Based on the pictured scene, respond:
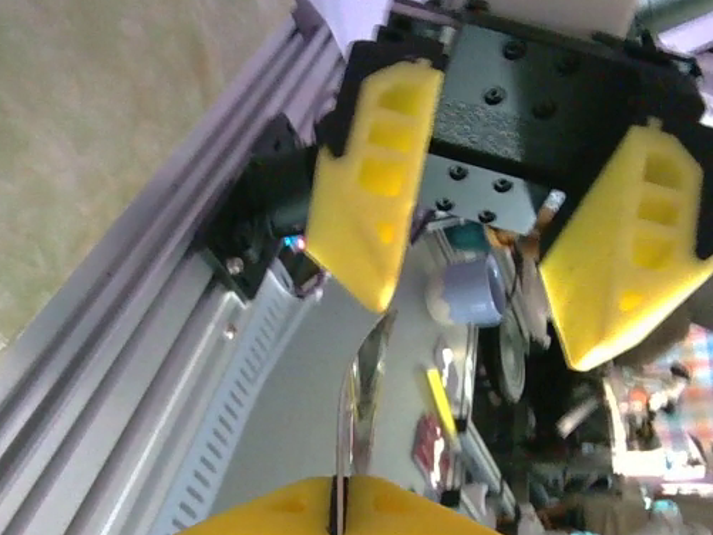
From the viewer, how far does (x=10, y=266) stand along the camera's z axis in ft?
0.908

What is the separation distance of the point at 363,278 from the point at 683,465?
12.018 ft

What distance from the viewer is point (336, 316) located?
22.71 inches

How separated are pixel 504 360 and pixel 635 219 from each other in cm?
171.8

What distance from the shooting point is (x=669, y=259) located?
0.140 metres

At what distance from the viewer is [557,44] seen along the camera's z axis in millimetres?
162

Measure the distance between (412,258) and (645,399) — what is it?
3.258m

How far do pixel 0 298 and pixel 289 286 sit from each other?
267 millimetres

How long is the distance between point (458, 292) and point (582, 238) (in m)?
0.639

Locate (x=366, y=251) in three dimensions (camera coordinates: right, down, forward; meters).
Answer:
(0.002, -0.004, 0.134)

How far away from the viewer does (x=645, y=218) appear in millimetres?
147

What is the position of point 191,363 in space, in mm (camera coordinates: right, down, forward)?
(-114, 66, 378)

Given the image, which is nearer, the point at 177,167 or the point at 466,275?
the point at 177,167

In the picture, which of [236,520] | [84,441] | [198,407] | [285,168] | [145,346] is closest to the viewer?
[236,520]

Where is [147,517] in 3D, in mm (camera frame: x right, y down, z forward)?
(-125, 149, 320)

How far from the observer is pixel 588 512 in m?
2.709

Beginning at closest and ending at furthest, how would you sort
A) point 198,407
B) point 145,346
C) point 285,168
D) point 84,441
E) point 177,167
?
1. point 84,441
2. point 145,346
3. point 198,407
4. point 177,167
5. point 285,168

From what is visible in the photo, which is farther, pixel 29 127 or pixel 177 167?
pixel 177 167

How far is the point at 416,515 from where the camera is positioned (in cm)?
7.3

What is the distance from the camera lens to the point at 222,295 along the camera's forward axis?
1.384ft

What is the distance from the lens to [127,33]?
0.388 m

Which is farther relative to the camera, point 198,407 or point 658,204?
point 198,407

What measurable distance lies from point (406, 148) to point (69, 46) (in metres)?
0.292
